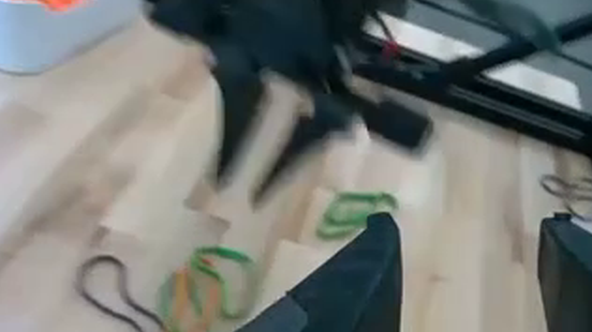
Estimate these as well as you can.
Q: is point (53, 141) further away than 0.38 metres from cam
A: Yes.
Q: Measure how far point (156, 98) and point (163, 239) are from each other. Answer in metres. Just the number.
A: 0.177
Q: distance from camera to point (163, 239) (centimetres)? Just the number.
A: 50.2
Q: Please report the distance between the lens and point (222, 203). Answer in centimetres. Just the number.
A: 54.0
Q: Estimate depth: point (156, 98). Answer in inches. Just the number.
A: 24.6
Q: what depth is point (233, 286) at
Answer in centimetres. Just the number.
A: 48.0
